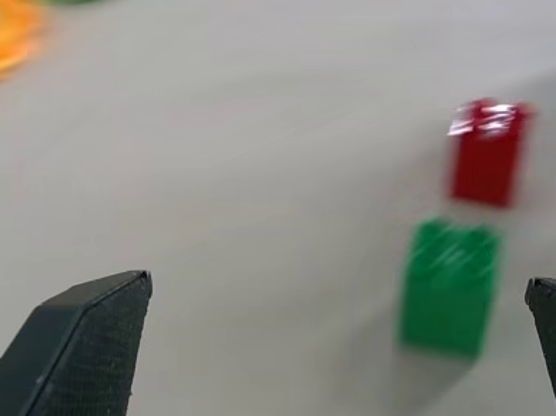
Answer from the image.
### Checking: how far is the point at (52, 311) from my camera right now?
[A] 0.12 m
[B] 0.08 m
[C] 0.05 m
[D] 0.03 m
B

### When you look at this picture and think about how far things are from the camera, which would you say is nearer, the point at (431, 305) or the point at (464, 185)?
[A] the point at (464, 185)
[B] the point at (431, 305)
B

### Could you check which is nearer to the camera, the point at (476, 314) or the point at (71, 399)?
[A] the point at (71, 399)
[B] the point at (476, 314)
A

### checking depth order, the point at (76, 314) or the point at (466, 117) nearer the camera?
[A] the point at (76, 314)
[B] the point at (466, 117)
A

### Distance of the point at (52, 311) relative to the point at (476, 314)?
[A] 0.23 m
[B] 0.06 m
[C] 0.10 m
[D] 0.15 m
D

